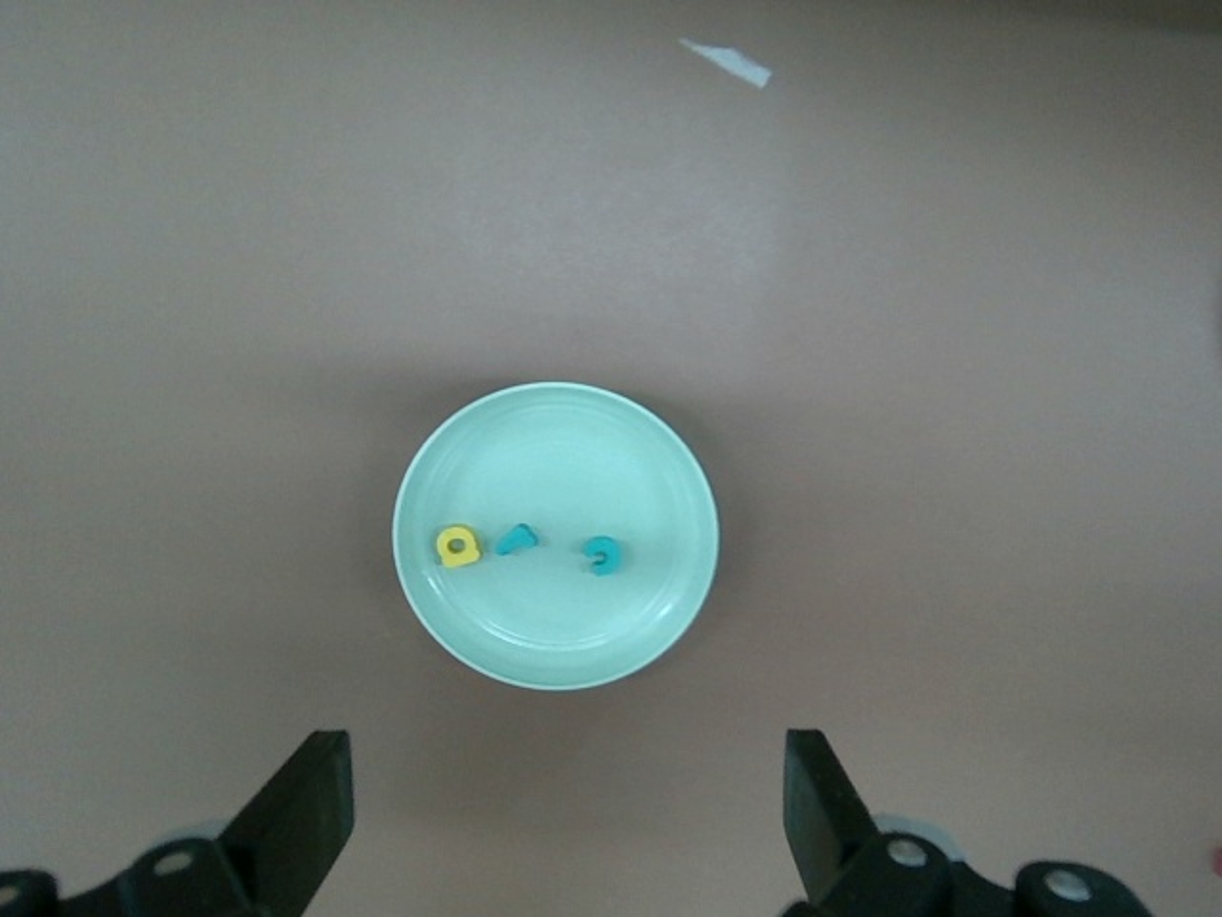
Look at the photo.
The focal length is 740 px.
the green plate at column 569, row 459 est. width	19.7 centimeters
